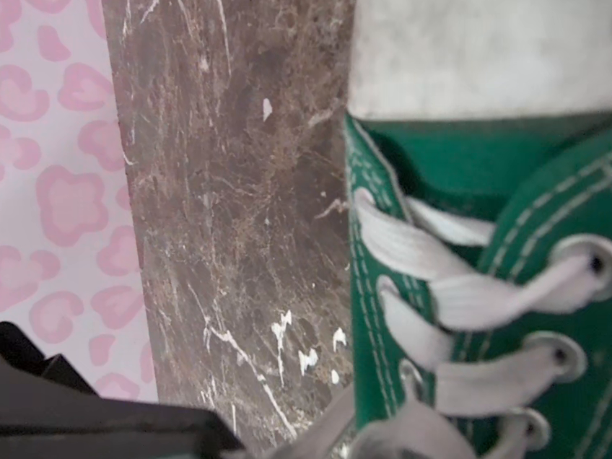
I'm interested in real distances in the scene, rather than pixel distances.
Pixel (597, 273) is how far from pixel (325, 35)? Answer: Approximately 0.134 m
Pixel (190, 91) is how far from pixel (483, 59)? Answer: Approximately 0.270 m
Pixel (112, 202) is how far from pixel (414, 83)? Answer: Approximately 0.598 m
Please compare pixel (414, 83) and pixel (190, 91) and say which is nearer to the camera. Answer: Pixel (414, 83)
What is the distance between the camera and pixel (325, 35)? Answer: Approximately 0.175 m
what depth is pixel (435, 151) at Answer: Approximately 0.082 m
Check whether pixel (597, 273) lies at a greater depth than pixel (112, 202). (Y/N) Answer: N
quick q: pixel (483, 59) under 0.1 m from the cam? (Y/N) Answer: Y
